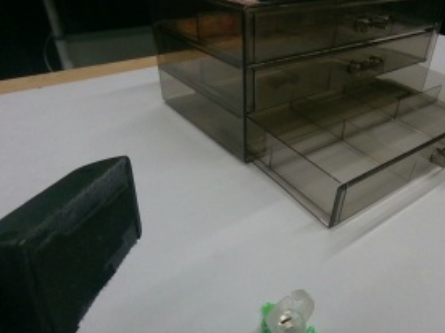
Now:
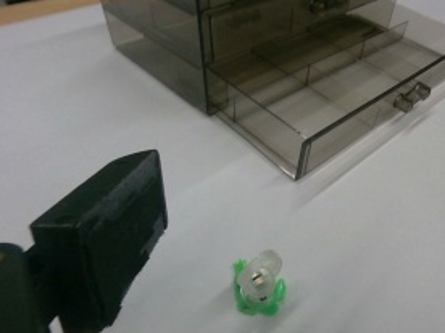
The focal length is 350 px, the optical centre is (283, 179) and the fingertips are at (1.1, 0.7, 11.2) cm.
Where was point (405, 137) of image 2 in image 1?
[442, 192]
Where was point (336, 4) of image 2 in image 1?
[371, 65]
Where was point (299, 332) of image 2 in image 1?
out of view
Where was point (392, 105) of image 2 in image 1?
[428, 160]
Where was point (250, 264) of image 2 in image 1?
[280, 303]
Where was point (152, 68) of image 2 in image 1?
[196, 119]
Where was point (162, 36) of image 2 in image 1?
[209, 90]
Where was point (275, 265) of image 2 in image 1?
[306, 307]
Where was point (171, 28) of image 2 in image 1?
[220, 83]
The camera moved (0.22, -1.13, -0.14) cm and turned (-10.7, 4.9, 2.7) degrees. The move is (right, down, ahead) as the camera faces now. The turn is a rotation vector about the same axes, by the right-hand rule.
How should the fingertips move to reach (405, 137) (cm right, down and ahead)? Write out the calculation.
Match in image 1: (442, 192)
Lens distortion: small
With the camera's turn undone = (442, 192) rotated by (10.7, -4.9, -2.7) degrees = (408, 120)
Disparity in y = 120 - 137 = -17 px
Pixels from centre = 120 - 179 = -59 px
Depth = (focal length * move down - pixels from centre * move ahead) / disparity = (350 * (-1.13) - (-59) * (-0.14)) / (-17) = (-395.5 - 8.26) / (-17) = -403.76 / (-17) = 23.8 cm
Right of the camera = (x - centre x) * depth / focal length = (405 - 283) * 23.8 / 350 = 8.3 cm
Down from the camera = (y - centre y) * depth / focal length = (137 - 179) * 23.8 / 350 = -2.9 cm
From the fingertips = (right, down, depth) - fingertips = (8.3, -2.9, 23.8) - (1.1, 0.7, 11.2) = (7.2, -3.6, 12.6) cm
Would the fingertips close on that exact spot? no
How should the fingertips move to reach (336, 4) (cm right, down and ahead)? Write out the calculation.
Match in image 1: (371, 65)
Lens distortion: small, but the point shifts too little to triangulate reliably
Depth by eye ≈ 27.3 cm
Right of the camera ≈ 4.1 cm
Down from the camera ≈ -13.8 cm
From the fingertips = (right, down, depth) - fingertips = (4.1, -13.8, 27.3) - (1.1, 0.7, 11.2) = (3.0, -14.5, 16.1) cm
Would the fingertips close on that exact spot? no
